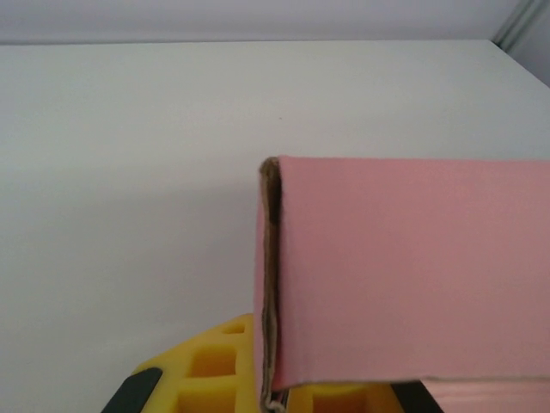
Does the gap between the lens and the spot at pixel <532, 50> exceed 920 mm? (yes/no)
No.
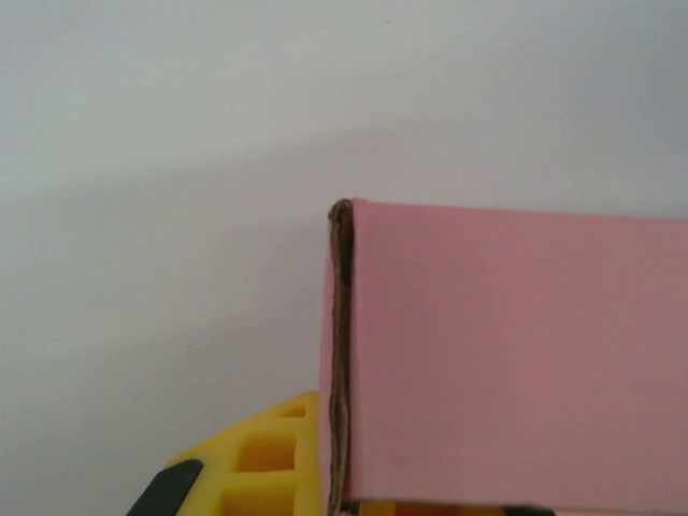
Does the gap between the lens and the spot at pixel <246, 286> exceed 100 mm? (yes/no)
Yes.
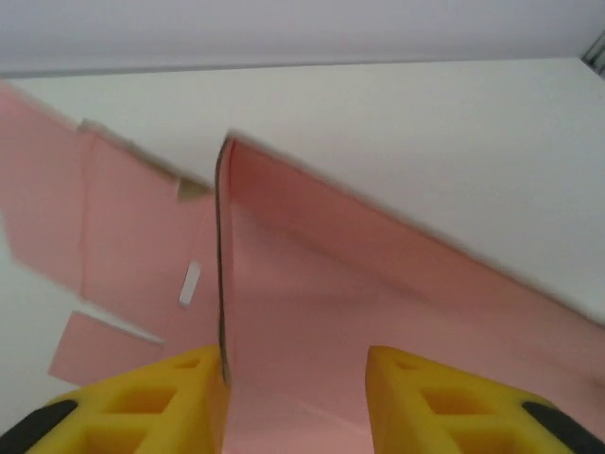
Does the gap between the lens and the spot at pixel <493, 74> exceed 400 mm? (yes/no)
Yes.
